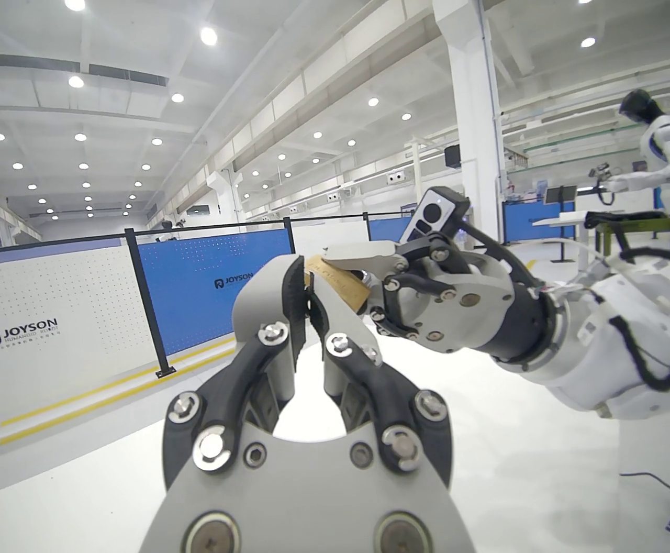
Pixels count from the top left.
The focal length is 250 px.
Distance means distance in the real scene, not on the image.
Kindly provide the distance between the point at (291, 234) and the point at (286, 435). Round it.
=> Somewhere around 254 cm.
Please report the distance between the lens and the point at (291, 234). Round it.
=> It's roughly 280 cm from the lens.
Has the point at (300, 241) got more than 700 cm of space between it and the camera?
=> no
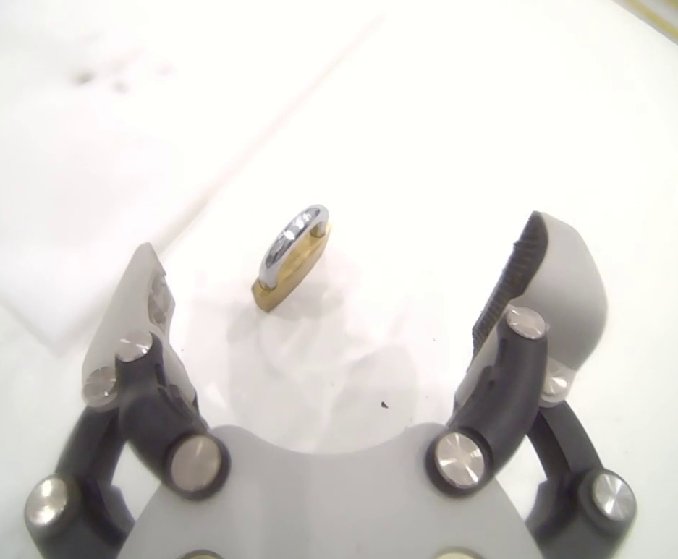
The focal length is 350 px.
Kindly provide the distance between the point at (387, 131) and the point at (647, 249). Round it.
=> Somewhere around 19 cm.
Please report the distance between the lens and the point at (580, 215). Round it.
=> It's roughly 22 cm from the lens.
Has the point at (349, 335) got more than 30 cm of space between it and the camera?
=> no
